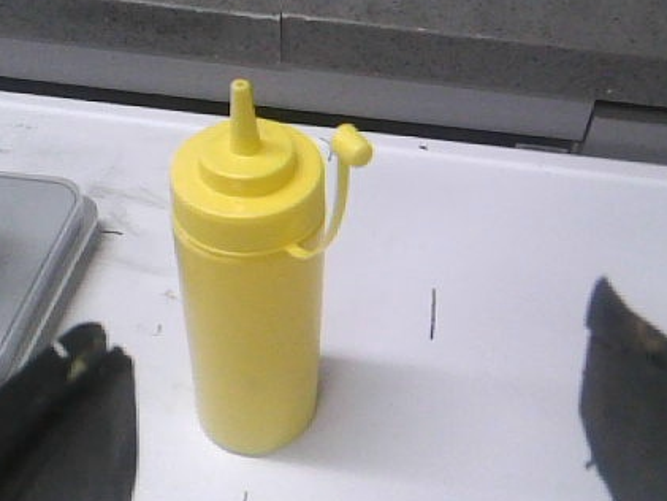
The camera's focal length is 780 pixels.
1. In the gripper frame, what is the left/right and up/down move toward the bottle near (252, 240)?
Move 0.036 m left and 0.059 m down.
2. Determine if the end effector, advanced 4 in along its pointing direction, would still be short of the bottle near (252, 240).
yes
